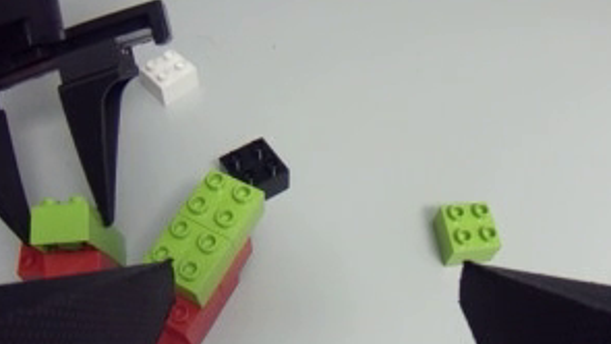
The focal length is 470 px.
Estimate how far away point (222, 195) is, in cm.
22.8
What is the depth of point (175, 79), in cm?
32.3
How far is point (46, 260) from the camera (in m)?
0.211
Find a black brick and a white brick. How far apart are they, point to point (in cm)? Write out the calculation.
Black brick: pixel (255, 166), depth ≈ 27.8 cm
White brick: pixel (166, 73), depth ≈ 32.2 cm
Offset across the image ≈ 9.7 cm
Depth offset = 32.2 − 27.8 = 4.4 cm
Total distance = √(offset across the image² + depth offset²) = √(9.7² + 4.4²) = 10.7 cm
